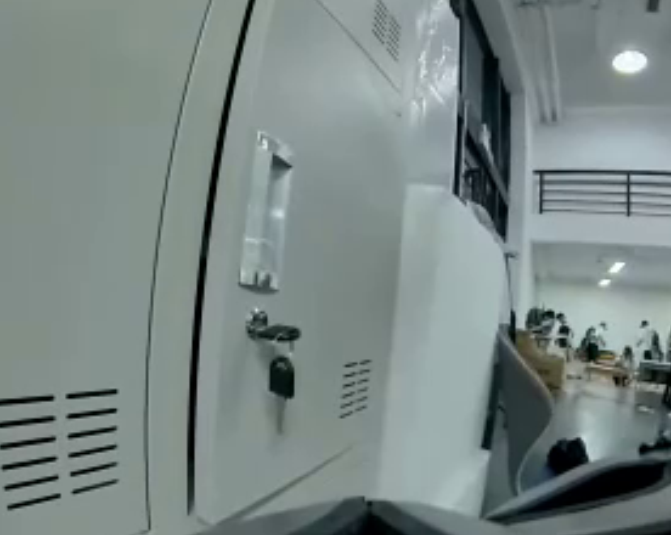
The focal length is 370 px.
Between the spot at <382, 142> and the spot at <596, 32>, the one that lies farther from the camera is the spot at <596, 32>.
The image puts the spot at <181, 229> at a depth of 0.225 meters.
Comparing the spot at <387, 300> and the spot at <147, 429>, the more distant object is the spot at <387, 300>.
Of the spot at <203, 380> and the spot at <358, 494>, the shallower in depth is the spot at <203, 380>.
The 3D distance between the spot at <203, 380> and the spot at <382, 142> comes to 0.335 meters.
